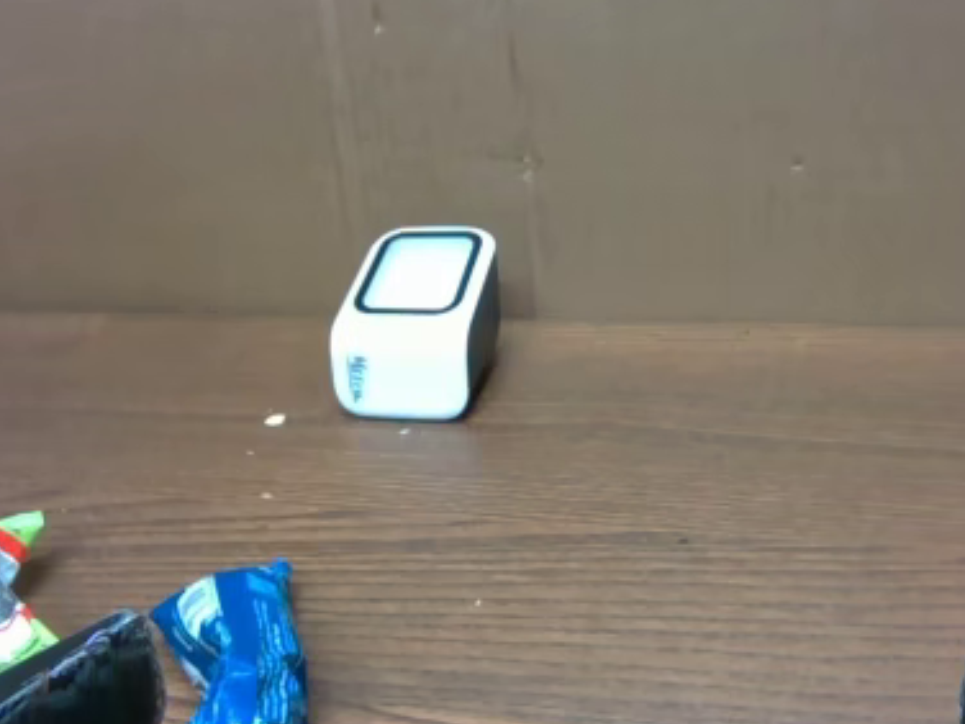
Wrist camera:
Question: Tap the blue foil packet at (x=224, y=617) on its side farthest from the white rounded-square plastic scanner. Does it scoot left or right as the camera sees it? Answer in JSON.
Answer: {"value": "right"}

Question: For which would a laser rangefinder at the camera measure a longer light flight time: the white rounded-square plastic scanner or the blue foil packet at (x=224, y=617)? Answer in JSON.
Answer: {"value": "the white rounded-square plastic scanner"}

Question: Reading this photo left to right like a line of text, which comes first, the white rounded-square plastic scanner or the blue foil packet at (x=224, y=617)? Answer in JSON.
Answer: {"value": "the blue foil packet"}

Question: Looking from the bottom of the picture upward, is the white rounded-square plastic scanner seen later than the blue foil packet at (x=224, y=617)? Answer in JSON.
Answer: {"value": "yes"}

